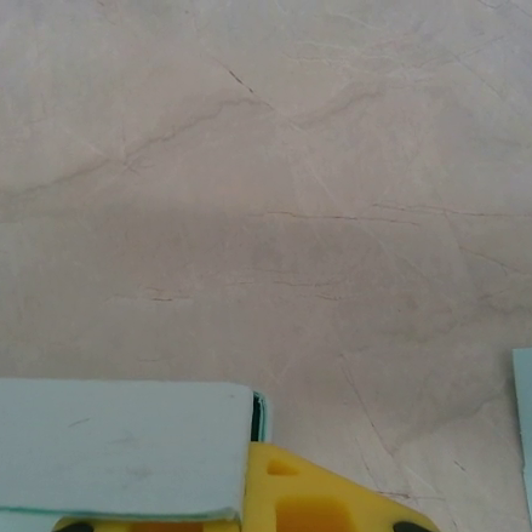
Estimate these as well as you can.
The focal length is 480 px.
Estimate how far from the lens the box at (45, 448) is. Answer in centimeters.
8.5

What left-right and up-down translation of the end effector aligns it with the box at (45, 448), leaving depth alone? Answer in centimeters.
3.5 to the left and 0.9 up

